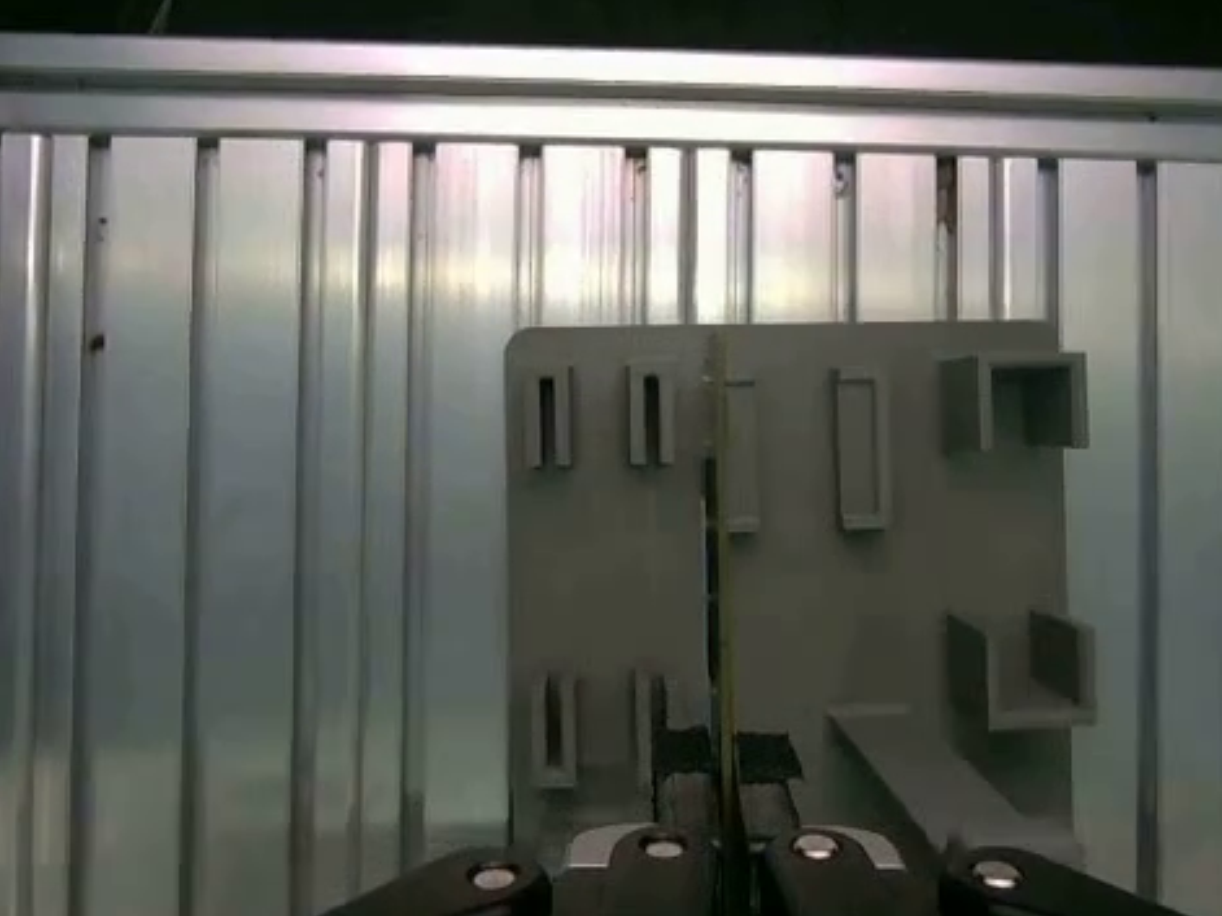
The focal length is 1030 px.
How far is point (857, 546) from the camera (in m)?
0.379
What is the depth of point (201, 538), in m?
0.375
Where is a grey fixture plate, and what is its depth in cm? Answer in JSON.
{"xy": [896, 476], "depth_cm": 38.1}
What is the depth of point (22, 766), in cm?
37.0
